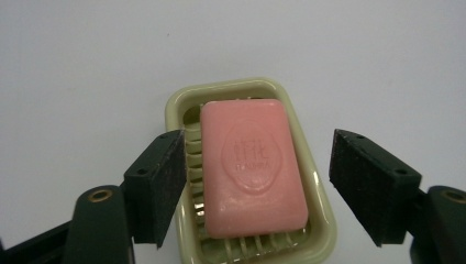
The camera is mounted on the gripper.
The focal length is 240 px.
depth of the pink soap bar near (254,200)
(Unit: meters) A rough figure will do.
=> Roughly 0.12 m.
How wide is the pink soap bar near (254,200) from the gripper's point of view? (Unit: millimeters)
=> Roughly 49 mm.
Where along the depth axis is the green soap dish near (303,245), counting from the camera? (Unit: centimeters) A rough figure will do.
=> Roughly 13 cm.
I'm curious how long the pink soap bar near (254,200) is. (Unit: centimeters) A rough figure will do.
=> Roughly 7 cm.
